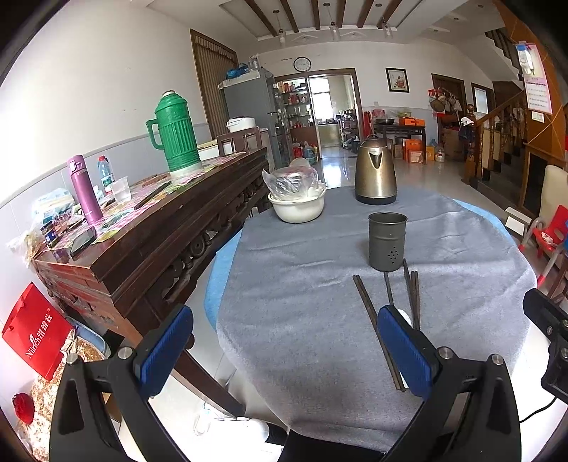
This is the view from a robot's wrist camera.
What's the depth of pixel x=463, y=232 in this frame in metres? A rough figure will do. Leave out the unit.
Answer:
0.45
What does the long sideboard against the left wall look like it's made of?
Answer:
It looks like it's made of dark wood.
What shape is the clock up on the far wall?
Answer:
It's round.
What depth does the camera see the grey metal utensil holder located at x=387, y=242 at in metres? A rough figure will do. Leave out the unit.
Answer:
0.39
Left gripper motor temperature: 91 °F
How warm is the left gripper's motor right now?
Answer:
91 °F
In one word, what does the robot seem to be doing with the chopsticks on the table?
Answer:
Sorting
